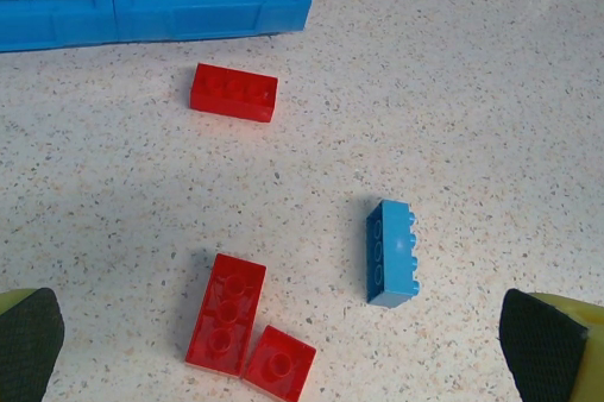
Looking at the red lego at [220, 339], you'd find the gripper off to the right in this shot.
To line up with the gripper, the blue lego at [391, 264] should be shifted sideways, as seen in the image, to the left.
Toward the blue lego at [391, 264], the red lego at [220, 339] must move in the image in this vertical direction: up.
